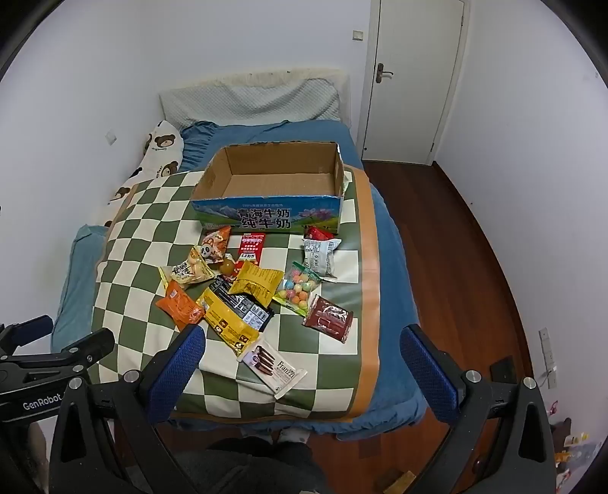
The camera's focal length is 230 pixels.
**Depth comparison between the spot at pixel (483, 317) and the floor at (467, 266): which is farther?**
The floor at (467, 266).

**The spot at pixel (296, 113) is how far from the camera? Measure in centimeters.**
161 cm.

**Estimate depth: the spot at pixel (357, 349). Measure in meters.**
0.49 m.

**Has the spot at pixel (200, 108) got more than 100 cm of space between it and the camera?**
Yep.

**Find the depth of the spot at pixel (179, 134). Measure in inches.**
57 in.

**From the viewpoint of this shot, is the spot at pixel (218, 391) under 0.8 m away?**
Yep.

